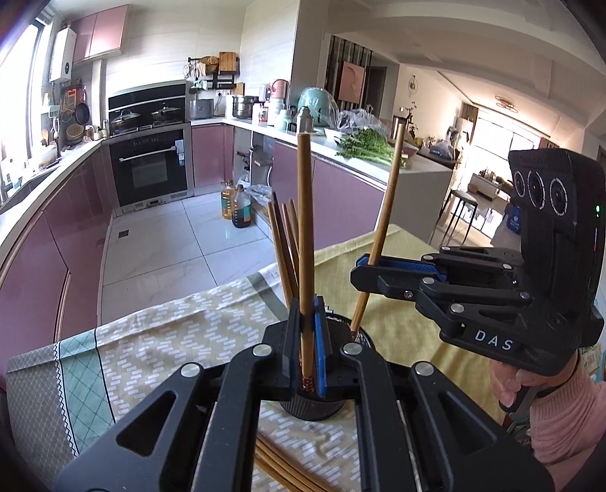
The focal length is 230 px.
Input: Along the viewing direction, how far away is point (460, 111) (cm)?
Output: approx. 508.4 cm
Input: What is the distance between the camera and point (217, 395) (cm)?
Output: approx. 6.5 cm
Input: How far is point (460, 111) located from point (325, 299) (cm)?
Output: approx. 787.7 cm
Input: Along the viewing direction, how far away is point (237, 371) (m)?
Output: approx. 0.067 m
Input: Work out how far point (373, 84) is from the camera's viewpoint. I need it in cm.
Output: approx. 349.1 cm
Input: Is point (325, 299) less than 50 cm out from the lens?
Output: yes
